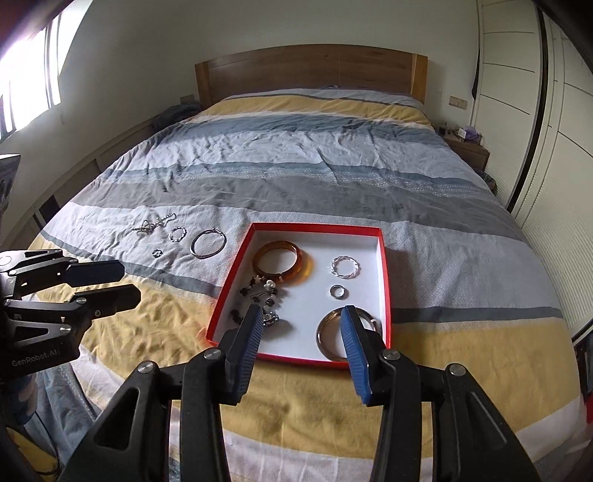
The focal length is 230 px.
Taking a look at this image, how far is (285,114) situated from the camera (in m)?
1.100

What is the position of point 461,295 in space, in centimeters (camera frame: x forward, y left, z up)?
(27.9, -23.9, -6.4)

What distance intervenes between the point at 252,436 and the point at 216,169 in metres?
0.660

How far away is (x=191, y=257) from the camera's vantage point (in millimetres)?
370

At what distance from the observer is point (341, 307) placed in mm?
291

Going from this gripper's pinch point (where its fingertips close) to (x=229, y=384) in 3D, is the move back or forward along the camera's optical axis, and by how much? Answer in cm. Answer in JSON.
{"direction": "back", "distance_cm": 6.5}

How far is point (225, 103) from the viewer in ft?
4.158

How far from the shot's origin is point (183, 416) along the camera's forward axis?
45mm

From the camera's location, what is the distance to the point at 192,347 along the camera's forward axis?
0.833ft

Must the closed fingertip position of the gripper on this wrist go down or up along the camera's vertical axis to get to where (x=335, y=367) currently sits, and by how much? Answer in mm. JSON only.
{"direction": "down", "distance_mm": 84}

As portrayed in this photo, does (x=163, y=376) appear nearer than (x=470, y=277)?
Yes

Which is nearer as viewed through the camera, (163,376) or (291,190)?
(163,376)

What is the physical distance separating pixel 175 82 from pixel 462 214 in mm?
2416

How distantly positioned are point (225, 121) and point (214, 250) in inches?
43.21

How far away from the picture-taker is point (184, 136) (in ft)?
3.333

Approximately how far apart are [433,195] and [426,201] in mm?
48

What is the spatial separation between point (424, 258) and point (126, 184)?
0.943 m

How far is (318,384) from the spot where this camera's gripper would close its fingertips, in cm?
13.6

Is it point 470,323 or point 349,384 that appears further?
point 470,323

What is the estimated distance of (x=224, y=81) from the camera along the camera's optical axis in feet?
4.686

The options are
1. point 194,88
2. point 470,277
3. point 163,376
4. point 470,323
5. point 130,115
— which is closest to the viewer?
point 163,376

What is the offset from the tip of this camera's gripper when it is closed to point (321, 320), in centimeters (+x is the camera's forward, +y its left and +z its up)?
(14.5, -2.4, -4.8)

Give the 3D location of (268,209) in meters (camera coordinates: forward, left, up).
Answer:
(0.447, 0.066, 0.086)

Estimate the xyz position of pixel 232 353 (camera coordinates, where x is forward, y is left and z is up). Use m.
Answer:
(0.079, 0.026, -0.039)

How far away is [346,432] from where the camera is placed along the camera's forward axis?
0.179 m

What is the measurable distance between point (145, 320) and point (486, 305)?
520 millimetres

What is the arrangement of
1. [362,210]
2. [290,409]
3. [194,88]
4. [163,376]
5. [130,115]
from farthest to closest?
1. [194,88]
2. [130,115]
3. [362,210]
4. [290,409]
5. [163,376]
